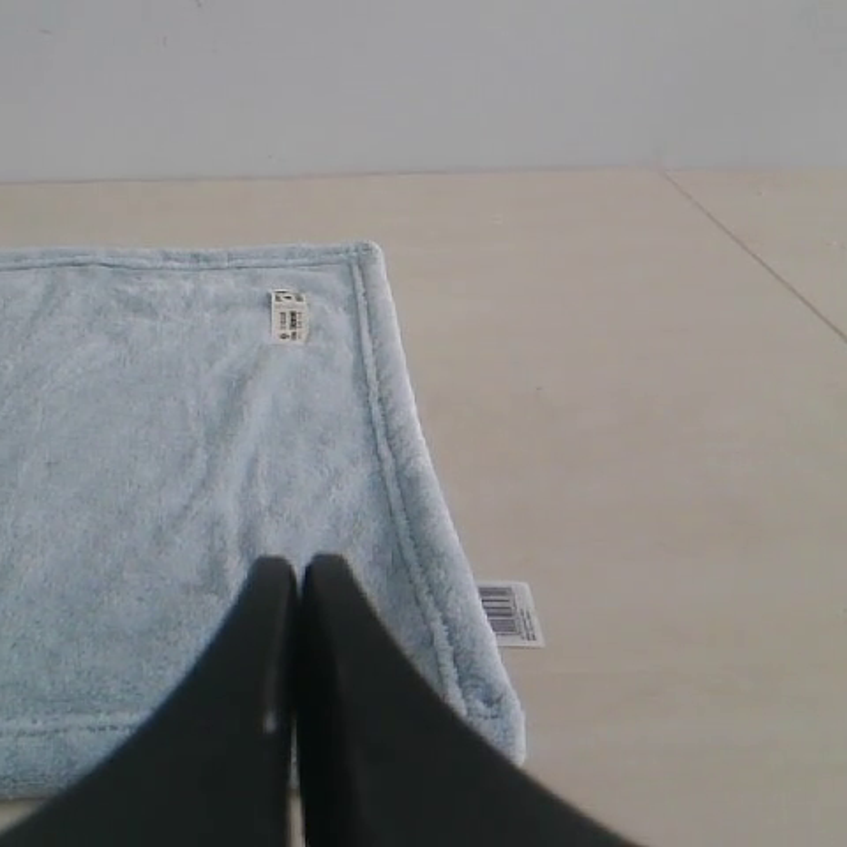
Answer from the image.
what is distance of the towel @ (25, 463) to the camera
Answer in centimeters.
38.6 centimeters.
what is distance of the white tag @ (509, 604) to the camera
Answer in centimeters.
33.2 centimeters.
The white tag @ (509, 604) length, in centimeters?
2.6 centimeters.
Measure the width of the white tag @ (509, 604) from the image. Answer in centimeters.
1.8 centimeters.
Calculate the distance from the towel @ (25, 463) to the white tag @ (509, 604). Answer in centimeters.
21.4 centimeters.
